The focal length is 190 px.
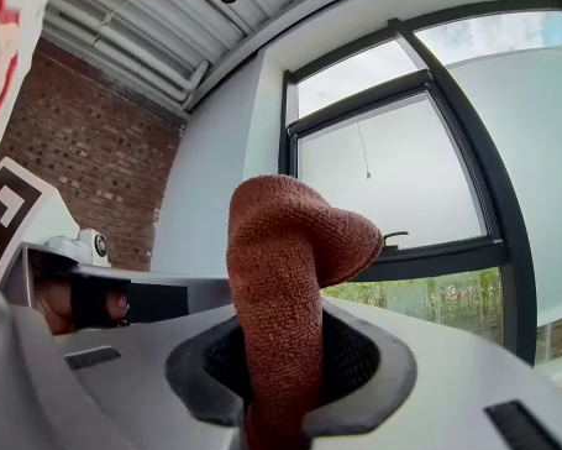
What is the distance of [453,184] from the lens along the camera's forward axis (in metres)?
0.556

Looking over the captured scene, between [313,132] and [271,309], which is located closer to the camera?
[271,309]

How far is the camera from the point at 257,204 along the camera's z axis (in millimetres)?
75

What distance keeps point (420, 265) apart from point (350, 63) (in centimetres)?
138.6

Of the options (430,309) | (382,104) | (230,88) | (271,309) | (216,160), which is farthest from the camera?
(230,88)

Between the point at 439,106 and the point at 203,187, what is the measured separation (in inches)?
50.35

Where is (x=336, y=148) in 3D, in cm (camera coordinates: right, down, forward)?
(30.1, -41.4, 94.1)

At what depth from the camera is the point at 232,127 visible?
995mm

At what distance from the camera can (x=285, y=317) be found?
0.222 ft

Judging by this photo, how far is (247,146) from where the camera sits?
84.2 centimetres

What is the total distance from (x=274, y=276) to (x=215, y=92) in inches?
78.51

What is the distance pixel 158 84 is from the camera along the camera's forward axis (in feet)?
4.295

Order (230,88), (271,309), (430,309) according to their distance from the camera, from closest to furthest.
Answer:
(271,309) < (430,309) < (230,88)

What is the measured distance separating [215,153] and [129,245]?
1.007 metres

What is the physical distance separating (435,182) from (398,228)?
249 millimetres

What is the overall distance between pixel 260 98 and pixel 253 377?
1.226 m

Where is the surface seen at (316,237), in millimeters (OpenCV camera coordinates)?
(16, 6, 82)

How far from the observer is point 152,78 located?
124.2 centimetres

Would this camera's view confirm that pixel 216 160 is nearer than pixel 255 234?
No

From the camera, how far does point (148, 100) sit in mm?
1426

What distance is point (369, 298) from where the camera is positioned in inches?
28.24

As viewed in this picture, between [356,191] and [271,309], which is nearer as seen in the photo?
[271,309]

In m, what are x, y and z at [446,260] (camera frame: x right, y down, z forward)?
(0.553, 0.134, 0.498)
